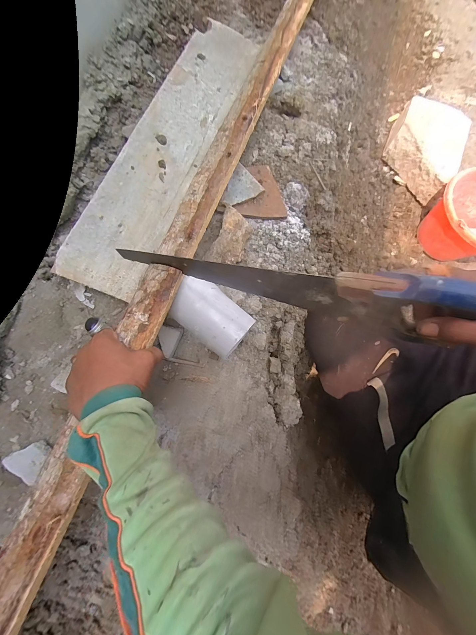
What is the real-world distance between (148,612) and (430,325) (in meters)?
0.337

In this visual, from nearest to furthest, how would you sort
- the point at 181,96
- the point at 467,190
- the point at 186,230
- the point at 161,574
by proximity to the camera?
the point at 161,574, the point at 186,230, the point at 181,96, the point at 467,190

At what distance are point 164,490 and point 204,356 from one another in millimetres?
284

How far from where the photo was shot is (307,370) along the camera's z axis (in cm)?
59.9

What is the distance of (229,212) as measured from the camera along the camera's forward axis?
0.497 m

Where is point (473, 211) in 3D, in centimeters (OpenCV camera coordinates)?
(71.5, -32.1, 76.9)

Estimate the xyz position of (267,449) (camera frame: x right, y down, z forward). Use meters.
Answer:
(0.054, 0.244, 0.467)

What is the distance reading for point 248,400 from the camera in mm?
478

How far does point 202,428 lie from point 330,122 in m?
0.733

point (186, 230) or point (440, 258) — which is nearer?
point (186, 230)

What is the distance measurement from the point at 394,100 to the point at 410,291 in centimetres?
107.7

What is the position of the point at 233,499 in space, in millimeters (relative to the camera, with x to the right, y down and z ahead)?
(-8, 300, 416)

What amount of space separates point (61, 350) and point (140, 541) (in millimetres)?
392

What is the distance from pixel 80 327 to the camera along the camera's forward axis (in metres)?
0.467

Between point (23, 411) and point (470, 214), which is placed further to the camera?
point (470, 214)

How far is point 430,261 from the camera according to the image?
789 millimetres

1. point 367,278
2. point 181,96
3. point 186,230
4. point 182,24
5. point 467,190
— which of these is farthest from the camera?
point 467,190

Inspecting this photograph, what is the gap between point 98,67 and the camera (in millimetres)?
526

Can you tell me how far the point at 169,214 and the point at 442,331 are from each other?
0.469m

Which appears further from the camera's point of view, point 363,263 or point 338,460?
point 363,263

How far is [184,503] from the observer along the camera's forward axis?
8.78 inches

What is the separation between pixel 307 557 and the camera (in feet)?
1.452

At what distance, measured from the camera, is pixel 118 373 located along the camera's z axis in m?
0.296
